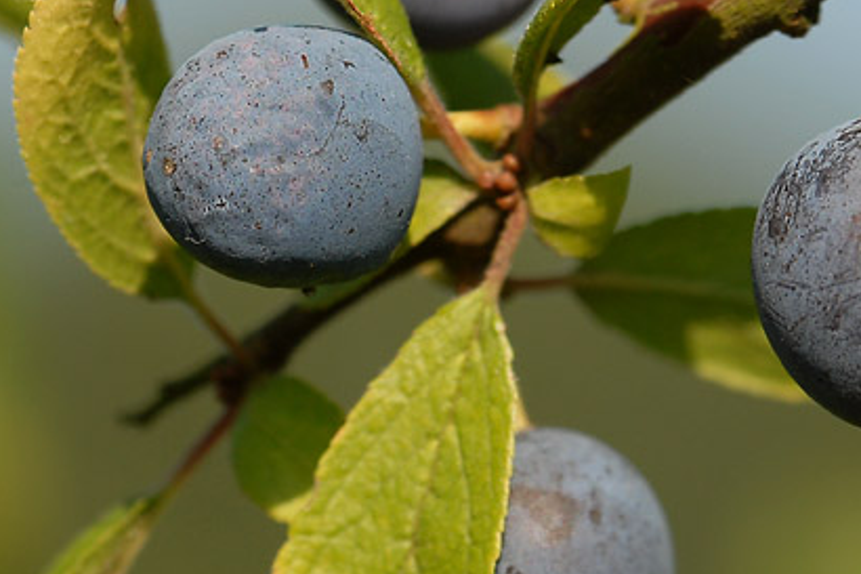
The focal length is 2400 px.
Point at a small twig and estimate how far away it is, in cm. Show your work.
Position in the image: (282, 335)
Edge pixels: (131, 423), (475, 205)
Span in pixels = sqrt((475 - 131)**2 + (423 - 205)**2) = 407 px
Physical span ~ 2.1 cm
Distance = focal length * physical span / span in pixels = 2400 * 2.1 / 407 = 12.4 cm
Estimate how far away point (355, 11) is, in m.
0.102
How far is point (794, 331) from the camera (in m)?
0.099
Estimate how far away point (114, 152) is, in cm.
11.4
